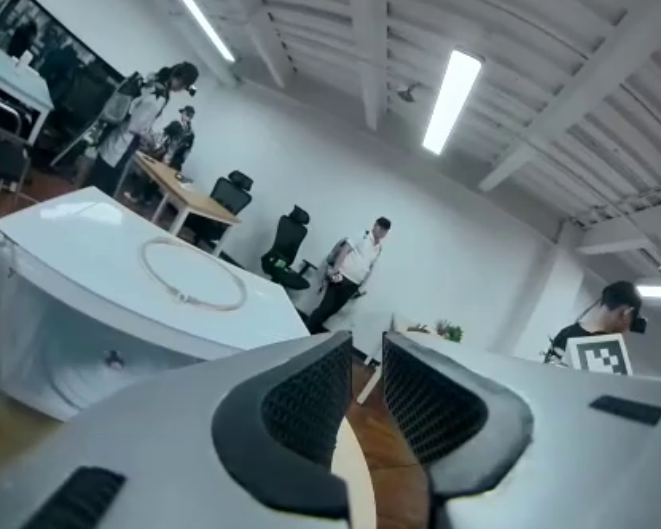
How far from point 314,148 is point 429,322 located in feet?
9.108

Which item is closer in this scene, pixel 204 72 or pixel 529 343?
pixel 529 343

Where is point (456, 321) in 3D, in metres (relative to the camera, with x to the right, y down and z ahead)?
(1.520, 0.750, 2.748)

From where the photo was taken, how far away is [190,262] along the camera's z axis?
39.3 centimetres

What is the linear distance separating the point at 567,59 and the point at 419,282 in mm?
2646

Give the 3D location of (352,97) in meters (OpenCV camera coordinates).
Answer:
(0.261, -2.423, 2.985)

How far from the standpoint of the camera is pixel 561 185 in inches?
74.31

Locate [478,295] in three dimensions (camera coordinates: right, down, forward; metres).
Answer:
(1.813, 0.449, 2.682)

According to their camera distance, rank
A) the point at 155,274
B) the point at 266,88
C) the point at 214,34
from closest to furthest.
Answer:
1. the point at 155,274
2. the point at 214,34
3. the point at 266,88

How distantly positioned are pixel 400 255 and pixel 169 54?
4.620 metres

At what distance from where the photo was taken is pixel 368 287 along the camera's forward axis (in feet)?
9.702

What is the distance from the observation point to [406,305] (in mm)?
2866

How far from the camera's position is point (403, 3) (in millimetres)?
1171

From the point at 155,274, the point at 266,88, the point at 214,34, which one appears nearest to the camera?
the point at 155,274

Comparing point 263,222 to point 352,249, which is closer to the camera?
point 352,249

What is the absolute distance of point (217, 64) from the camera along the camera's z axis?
9.970 ft

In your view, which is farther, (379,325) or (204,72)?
(204,72)

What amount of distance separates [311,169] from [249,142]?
1158mm

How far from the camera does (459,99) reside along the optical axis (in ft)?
3.975

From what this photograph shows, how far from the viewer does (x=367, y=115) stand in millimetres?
2678

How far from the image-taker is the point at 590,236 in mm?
1999

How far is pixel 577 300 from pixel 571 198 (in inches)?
58.25

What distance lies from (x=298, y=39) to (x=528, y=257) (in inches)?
164.87
